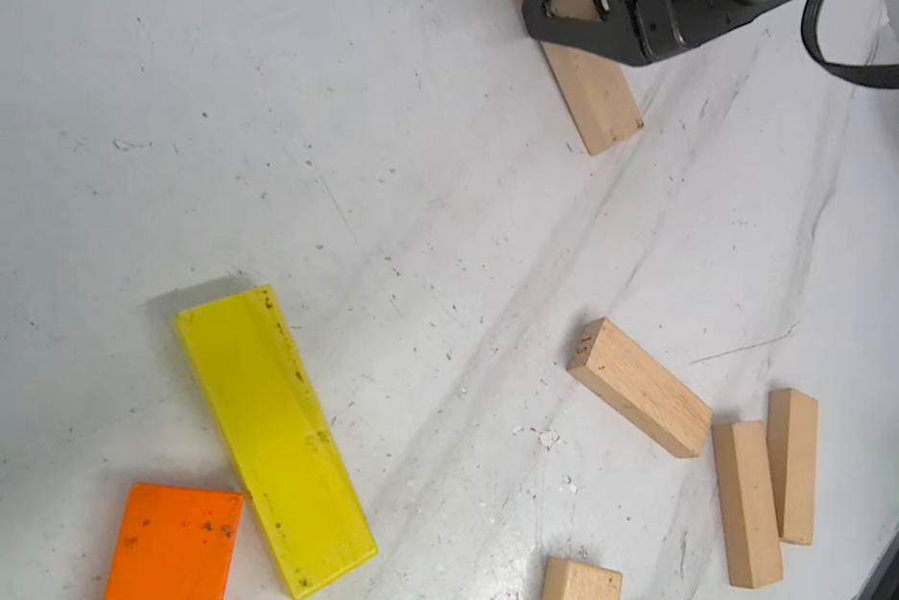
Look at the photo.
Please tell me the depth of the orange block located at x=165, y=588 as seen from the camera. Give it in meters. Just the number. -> 0.177
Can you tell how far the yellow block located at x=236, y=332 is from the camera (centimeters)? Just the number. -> 19.7
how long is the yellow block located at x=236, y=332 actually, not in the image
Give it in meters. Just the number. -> 0.088
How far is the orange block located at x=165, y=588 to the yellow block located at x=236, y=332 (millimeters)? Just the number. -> 70
